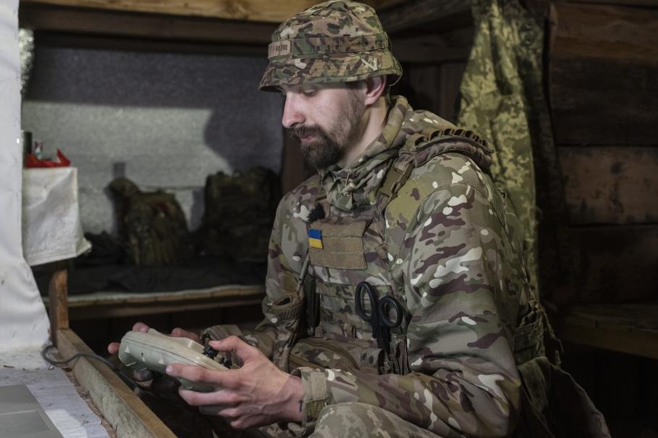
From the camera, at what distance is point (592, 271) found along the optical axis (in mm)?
3638

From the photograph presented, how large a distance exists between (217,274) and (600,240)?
2.36m

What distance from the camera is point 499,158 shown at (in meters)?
3.34

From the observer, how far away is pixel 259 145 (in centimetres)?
599

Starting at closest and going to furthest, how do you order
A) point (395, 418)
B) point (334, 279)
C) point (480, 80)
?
point (395, 418), point (334, 279), point (480, 80)

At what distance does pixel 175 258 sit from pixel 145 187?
0.70 m

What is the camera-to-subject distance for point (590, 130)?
3603mm

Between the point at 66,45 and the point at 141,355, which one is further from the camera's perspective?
the point at 66,45

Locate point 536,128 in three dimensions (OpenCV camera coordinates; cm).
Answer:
(88, -39, 347)

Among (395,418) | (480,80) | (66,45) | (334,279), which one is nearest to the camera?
(395,418)

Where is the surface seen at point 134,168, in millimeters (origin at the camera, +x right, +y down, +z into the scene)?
(-1354, -348, 5628)

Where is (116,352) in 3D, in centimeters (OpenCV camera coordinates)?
(-60, 38, 231)

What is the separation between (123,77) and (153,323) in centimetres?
169

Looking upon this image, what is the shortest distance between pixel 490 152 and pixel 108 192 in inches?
149

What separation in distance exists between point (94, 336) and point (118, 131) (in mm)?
1404

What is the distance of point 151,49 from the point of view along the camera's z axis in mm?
5450

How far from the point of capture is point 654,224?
381 centimetres

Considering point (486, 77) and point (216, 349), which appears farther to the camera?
point (486, 77)

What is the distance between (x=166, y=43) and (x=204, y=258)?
56.2 inches

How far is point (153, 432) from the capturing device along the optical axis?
1.62m

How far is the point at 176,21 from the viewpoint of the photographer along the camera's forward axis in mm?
4636

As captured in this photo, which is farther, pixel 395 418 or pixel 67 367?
pixel 67 367

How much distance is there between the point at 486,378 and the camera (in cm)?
187
